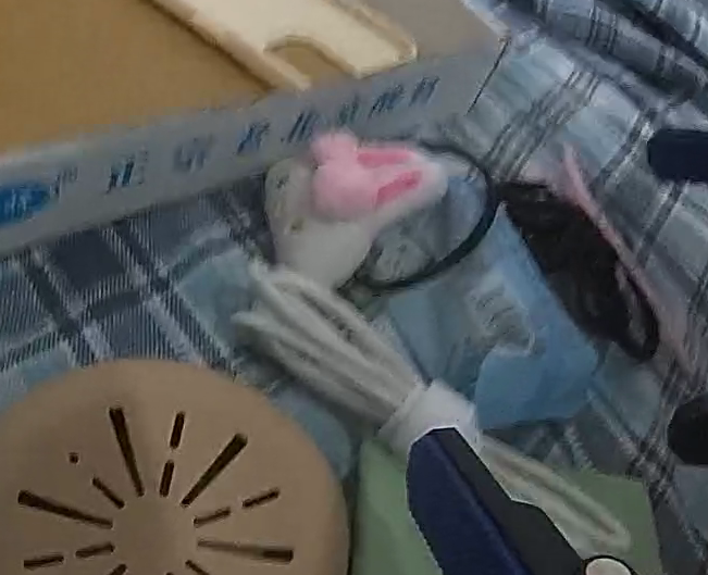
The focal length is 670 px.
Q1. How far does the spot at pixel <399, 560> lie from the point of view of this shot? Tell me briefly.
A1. The camera is 138 mm from the spot at pixel <399, 560>.

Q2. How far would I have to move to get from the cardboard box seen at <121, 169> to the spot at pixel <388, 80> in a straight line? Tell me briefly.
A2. Around 89 mm, point to point.

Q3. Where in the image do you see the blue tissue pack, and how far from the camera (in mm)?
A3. <512, 332>, 157 mm

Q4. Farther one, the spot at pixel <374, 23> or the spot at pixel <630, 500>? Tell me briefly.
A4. The spot at pixel <374, 23> lies farther out.

